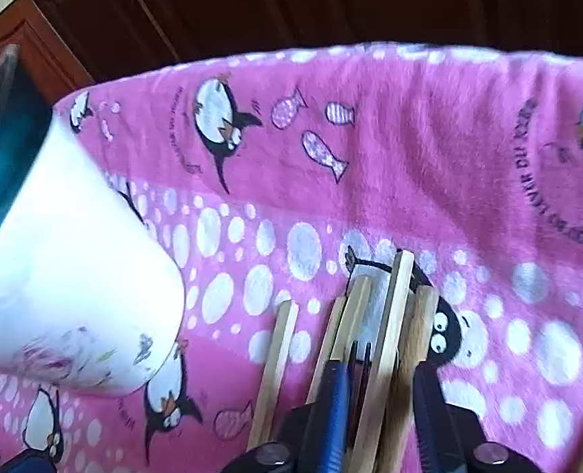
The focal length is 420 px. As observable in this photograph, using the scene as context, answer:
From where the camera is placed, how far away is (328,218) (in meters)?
0.178

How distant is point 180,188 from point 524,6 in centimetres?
66.3

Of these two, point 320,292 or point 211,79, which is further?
point 211,79

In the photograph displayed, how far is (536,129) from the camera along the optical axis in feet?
0.398

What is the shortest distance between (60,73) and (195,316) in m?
1.212

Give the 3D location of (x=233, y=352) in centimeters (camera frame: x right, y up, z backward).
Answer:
(-2.7, -5.1, -17.9)

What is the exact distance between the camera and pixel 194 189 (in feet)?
0.741

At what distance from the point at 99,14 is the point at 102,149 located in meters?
0.899

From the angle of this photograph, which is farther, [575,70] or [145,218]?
[145,218]

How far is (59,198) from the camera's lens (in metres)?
0.137

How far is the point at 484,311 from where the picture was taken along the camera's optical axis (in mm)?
137

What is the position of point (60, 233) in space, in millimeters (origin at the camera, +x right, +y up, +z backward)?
(-86, 3, -137)

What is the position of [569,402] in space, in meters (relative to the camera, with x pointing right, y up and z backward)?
(0.091, -0.055, -0.107)

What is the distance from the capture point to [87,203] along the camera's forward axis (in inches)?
6.04

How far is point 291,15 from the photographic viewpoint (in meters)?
0.776

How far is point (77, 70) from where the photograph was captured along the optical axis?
3.626ft

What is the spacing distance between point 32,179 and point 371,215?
0.429 ft

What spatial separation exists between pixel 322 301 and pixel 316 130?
7.4 cm

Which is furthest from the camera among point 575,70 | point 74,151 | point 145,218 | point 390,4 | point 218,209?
point 390,4

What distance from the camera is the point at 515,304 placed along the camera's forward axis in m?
0.132

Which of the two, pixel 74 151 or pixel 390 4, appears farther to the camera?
pixel 390 4

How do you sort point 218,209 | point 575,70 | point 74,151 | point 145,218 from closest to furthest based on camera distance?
point 575,70, point 74,151, point 218,209, point 145,218

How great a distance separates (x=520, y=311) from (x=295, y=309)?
9.0cm
